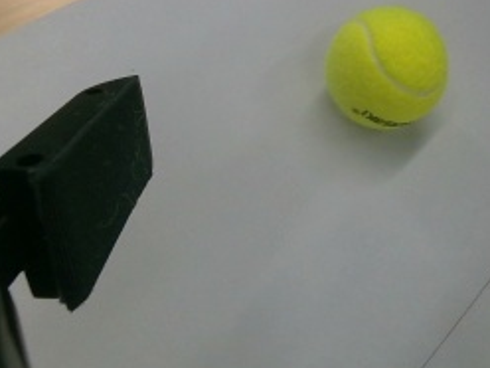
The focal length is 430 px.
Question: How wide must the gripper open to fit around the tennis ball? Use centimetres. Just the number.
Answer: 6.1

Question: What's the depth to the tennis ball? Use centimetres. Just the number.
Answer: 20.7

